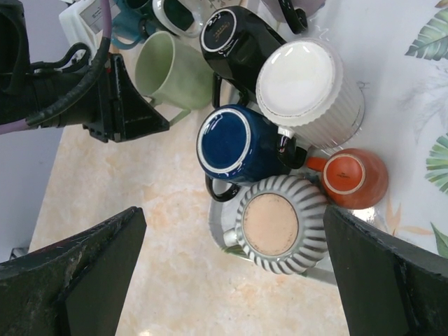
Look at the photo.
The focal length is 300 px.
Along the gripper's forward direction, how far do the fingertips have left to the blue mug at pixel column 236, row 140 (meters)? 0.145 meters.
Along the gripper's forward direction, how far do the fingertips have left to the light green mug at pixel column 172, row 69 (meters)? 0.258 meters.
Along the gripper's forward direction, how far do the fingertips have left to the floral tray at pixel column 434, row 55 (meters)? 0.204 meters.
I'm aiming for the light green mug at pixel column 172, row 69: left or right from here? Left.
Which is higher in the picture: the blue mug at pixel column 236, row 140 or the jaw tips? The blue mug at pixel column 236, row 140.
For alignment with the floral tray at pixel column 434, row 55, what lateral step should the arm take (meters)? 0.200 meters to the right.
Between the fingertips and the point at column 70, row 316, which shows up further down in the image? The point at column 70, row 316.
